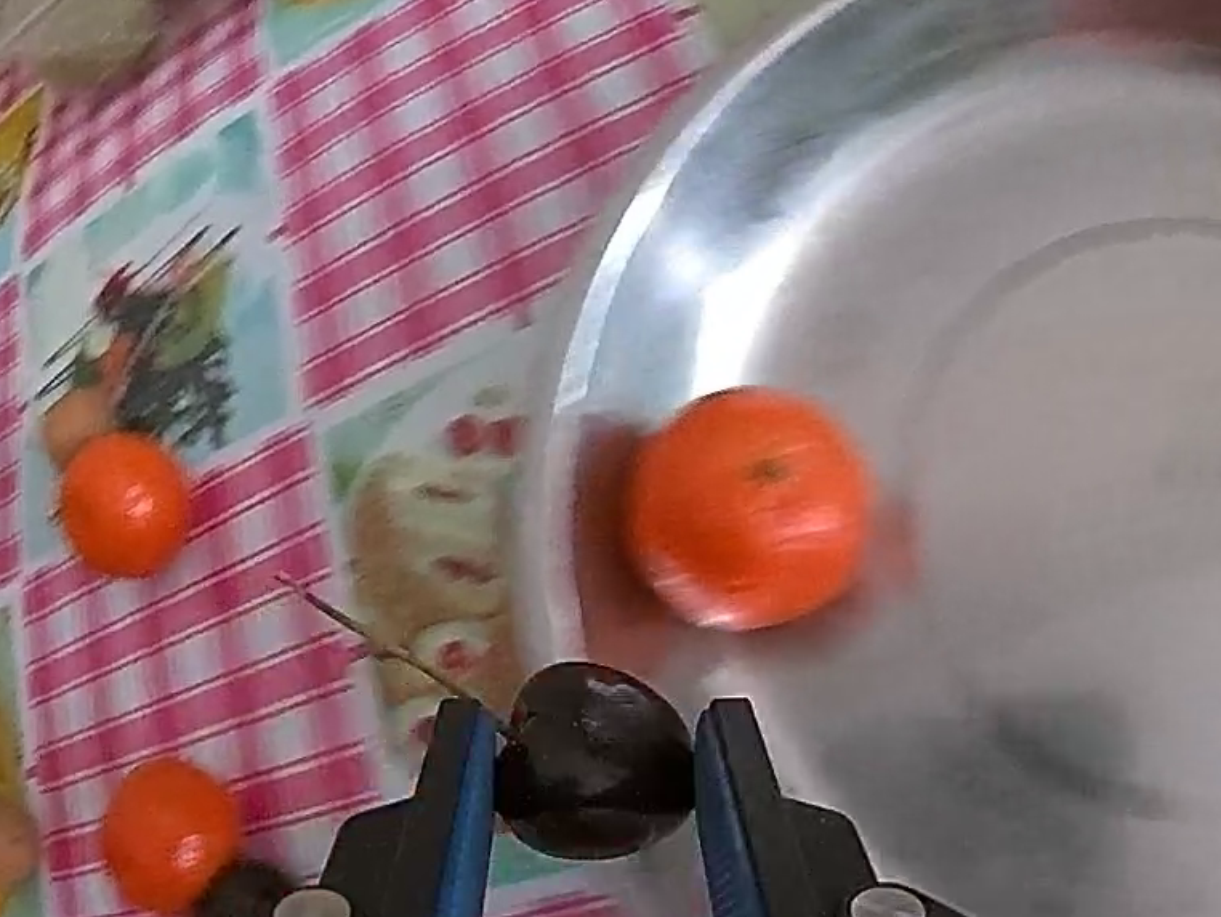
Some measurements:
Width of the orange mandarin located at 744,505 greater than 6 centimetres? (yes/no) No
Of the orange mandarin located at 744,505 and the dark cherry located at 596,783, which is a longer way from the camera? The orange mandarin
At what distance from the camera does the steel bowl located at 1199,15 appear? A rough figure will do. 16 centimetres
